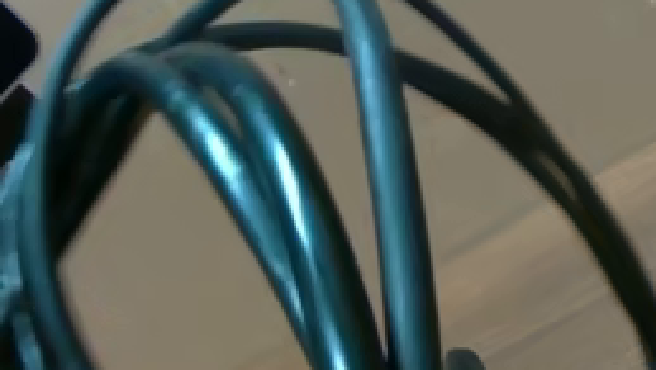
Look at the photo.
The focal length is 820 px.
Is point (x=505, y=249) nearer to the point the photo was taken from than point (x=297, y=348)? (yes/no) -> yes
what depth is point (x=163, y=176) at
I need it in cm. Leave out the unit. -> 79.6
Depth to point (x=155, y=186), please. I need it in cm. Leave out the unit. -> 80.3
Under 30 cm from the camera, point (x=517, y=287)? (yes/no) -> no
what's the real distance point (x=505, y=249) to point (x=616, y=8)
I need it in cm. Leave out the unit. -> 22.7
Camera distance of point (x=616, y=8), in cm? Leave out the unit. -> 63.2
